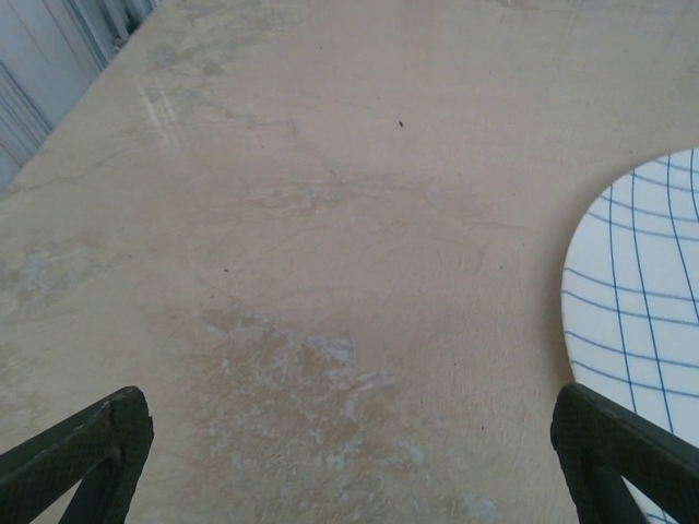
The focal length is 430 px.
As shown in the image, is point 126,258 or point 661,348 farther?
point 126,258

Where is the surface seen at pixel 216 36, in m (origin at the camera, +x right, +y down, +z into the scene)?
(-0.109, -0.189, 0.358)

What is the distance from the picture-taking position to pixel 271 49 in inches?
13.39

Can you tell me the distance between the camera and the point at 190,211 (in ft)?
0.786

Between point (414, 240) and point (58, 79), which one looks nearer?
point (414, 240)

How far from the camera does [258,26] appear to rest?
36.4 centimetres

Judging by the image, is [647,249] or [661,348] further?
[647,249]

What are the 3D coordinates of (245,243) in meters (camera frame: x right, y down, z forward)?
(-0.052, -0.008, 0.223)

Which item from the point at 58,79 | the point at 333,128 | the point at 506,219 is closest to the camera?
the point at 506,219

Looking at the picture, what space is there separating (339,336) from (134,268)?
0.114 meters

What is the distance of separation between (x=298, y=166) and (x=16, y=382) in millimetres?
175

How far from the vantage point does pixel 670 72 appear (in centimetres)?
29.1

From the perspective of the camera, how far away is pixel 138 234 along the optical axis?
23.2 cm

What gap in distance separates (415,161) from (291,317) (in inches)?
4.79

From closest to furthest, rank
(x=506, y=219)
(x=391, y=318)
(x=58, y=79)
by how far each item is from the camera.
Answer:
(x=391, y=318)
(x=506, y=219)
(x=58, y=79)

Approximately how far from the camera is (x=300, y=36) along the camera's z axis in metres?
0.349

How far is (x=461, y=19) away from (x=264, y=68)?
0.169 m

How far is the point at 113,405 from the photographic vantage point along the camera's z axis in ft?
0.277

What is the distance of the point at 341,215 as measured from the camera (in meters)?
0.231

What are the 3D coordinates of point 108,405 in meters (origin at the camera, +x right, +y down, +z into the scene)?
(-0.047, 0.029, 0.083)

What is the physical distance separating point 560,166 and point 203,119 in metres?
0.230

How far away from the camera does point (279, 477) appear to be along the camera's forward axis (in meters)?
0.157

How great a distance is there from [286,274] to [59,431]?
0.463ft
